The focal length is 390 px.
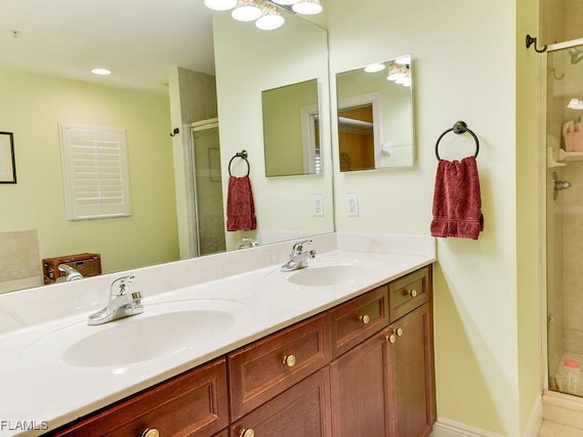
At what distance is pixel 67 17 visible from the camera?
1.22 m

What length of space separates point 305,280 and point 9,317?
3.41 feet

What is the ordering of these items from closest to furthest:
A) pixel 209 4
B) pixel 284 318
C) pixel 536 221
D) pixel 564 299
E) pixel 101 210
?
pixel 284 318
pixel 101 210
pixel 209 4
pixel 536 221
pixel 564 299

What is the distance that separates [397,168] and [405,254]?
42cm

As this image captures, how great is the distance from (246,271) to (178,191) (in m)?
0.45

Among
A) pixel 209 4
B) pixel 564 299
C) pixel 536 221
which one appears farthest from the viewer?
pixel 564 299

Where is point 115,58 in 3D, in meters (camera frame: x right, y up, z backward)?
(-0.59, 0.53, -1.34)

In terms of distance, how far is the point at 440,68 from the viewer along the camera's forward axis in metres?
1.74

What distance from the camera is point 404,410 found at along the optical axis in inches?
62.4

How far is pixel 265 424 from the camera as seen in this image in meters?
0.97

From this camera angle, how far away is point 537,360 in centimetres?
203

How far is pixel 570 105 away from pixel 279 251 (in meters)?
1.90

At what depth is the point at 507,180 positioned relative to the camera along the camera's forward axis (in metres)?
1.59

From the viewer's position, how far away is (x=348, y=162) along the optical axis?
208 cm

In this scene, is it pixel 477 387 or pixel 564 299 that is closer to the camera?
pixel 477 387

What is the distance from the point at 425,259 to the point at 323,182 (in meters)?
0.69

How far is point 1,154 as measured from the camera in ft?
3.57

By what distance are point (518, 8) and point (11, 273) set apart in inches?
79.6

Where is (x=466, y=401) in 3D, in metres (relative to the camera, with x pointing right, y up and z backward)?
(0.80, -0.84, -1.78)

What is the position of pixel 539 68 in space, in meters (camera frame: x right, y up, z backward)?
(1.26, 0.76, -1.96)

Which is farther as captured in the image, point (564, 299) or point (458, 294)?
point (564, 299)

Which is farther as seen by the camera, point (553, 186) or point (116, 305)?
point (553, 186)

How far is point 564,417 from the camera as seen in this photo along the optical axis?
200 centimetres
